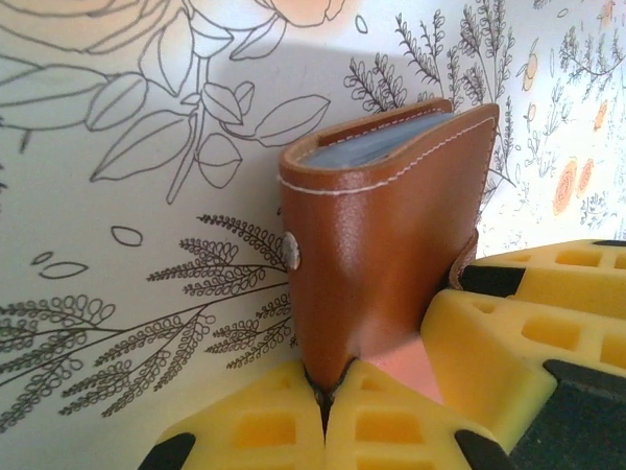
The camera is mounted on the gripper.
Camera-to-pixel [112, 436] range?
~7.4 cm

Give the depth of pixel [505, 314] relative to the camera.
~8.5 cm

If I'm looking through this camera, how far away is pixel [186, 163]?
~7.0 cm

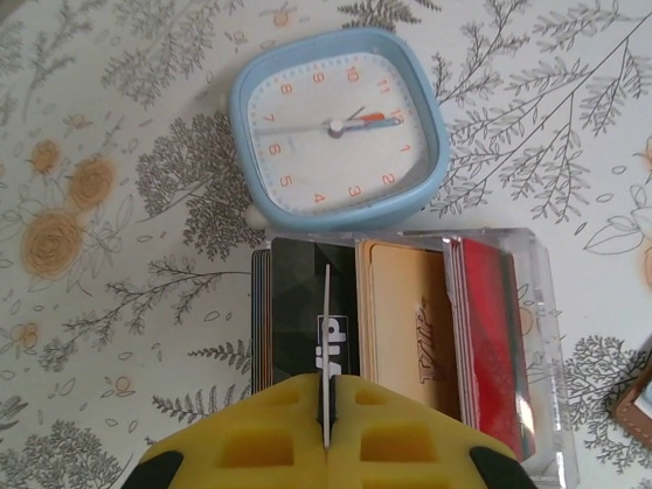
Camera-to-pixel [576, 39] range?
~23.2 cm

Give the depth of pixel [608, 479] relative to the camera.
~19.4 cm

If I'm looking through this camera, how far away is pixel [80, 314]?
~24.7 cm

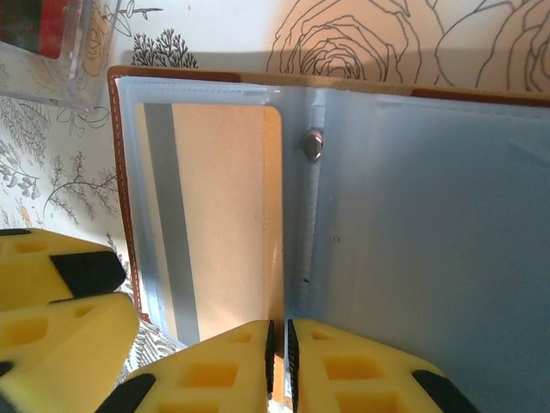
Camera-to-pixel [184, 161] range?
~9.4 cm

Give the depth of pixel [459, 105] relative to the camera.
~5.3 cm

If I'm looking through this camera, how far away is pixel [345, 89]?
~6.6 cm

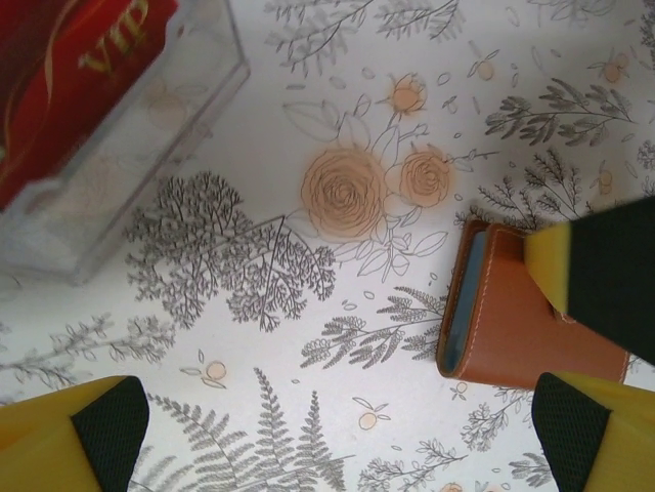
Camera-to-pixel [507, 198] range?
~20.5 cm

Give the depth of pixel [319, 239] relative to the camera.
~17.2 cm

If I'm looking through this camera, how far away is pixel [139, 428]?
~9.2 cm

